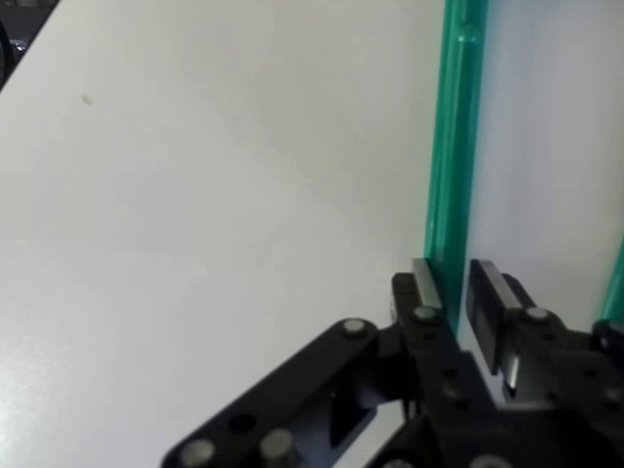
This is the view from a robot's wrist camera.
What's the camera depth reading for the spot at (192, 121), in cm? Leave out the unit. 16.9
What's the camera depth reading for the spot at (475, 208), in cm? Leave out the unit. 15.8
What's the camera depth reading for the spot at (198, 216), in cm? Leave out the unit. 18.3
